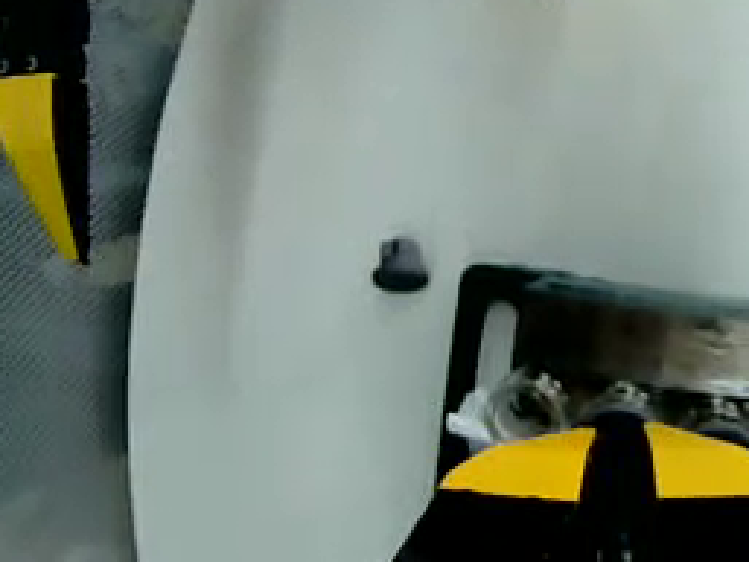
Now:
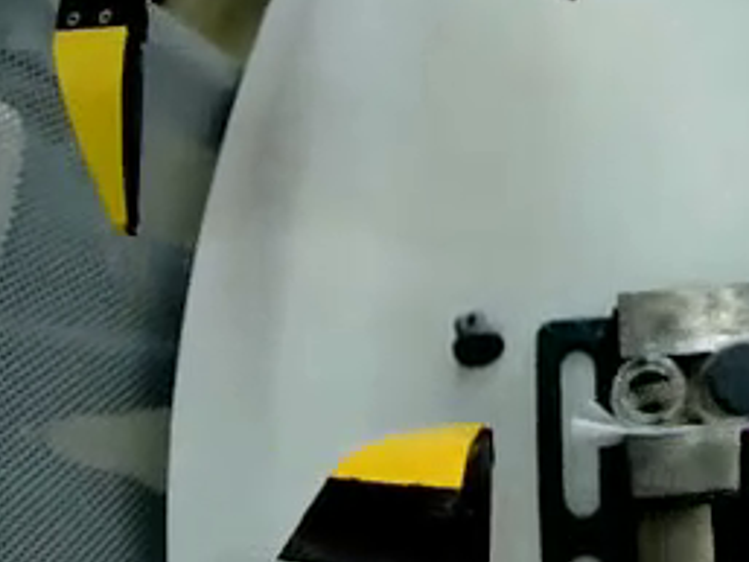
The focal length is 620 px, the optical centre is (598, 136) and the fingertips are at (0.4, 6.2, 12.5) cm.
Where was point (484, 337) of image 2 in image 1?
[408, 269]
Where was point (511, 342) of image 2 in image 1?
[437, 277]
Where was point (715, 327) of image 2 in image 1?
[629, 353]
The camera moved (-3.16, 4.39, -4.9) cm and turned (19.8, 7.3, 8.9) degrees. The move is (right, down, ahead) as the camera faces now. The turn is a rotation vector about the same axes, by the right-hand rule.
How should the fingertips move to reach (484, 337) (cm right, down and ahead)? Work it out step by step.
Match in image 1: (408, 269)
Lens distortion: small
Corrected for the turn = (408, 269) rotated by (-19.8, -7.3, -8.9) degrees = (324, 580)
Parallax in y = 580 - 337 = 243 px
Pixels from centre = 580 - 136 = 444 px
Depth = (focal length * move down - pixels from centre * move ahead) / parallax = (620 * 4.39 - 444 * (-4.9)) / 243 = (2721.8 - (-2175.6)) / 243 = 4897.4 / 243 = 20.2 cm
Right of the camera: about -3.9 cm
Down from the camera: about 6.9 cm
Offset = (right, down, depth) - fingertips = (-3.9, 6.9, 20.2) - (0.4, 6.2, 12.5) = (-4.3, 0.7, 7.7) cm
Would the fingertips close on that exact spot? no
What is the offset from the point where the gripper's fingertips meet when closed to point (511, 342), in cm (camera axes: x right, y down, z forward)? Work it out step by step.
Match in image 1: (437, 277)
Lens distortion: small
Corrected for the turn = (437, 277) rotated by (-19.8, -7.3, -8.9) degrees = (361, 583)
Parallax in y = 583 - 342 = 241 px
Pixels from centre = 583 - 136 = 447 px
Depth = (focal length * move down - pixels from centre * move ahead) / parallax = (620 * 4.39 - 447 * (-4.9)) / 241 = (2721.8 - (-2190.3)) / 241 = 4912.1 / 241 = 20.4 cm
Right of the camera: about -3.0 cm
Down from the camera: about 7.1 cm
Offset = (right, down, depth) - fingertips = (-3.0, 7.1, 20.4) - (0.4, 6.2, 12.5) = (-3.4, 0.9, 7.9) cm
Would the fingertips close on that exact spot? no
